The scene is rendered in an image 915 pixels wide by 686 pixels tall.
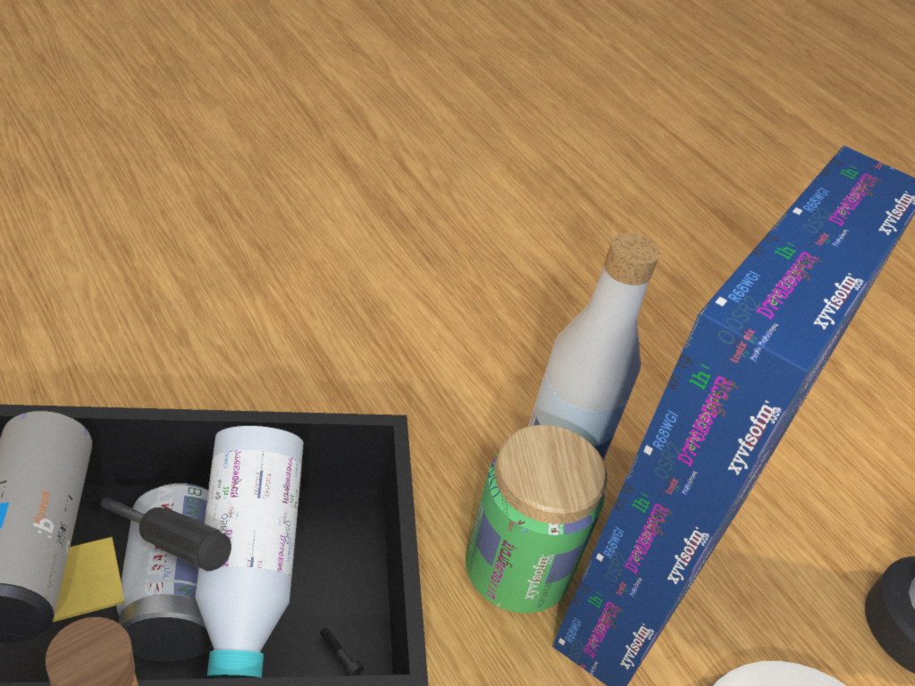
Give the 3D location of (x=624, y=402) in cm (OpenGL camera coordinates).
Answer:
(11.2, -4.0, -65.9)

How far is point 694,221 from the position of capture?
1031 mm

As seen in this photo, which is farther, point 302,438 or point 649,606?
point 302,438

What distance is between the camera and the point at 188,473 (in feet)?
2.245

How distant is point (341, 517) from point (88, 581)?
0.587ft

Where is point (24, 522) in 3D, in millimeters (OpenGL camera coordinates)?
(-238, -99, -539)

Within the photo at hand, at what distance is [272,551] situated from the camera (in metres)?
0.561

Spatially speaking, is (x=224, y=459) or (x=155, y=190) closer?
(x=224, y=459)

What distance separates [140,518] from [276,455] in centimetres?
9.3

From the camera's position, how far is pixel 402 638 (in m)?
0.579

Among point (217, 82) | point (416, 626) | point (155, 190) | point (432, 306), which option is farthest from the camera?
point (217, 82)

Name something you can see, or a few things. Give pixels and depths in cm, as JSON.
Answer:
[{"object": "bottle", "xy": [257, 542], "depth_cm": 55.8}, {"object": "screwdriver", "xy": [179, 535], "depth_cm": 54.9}]

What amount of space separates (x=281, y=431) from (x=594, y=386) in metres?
0.202

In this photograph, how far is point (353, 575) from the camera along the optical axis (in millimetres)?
664

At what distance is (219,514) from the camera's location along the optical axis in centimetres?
56.6

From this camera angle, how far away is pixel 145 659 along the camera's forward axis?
60.0cm

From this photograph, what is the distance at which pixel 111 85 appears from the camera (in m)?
1.047

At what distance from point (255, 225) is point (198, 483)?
0.306m
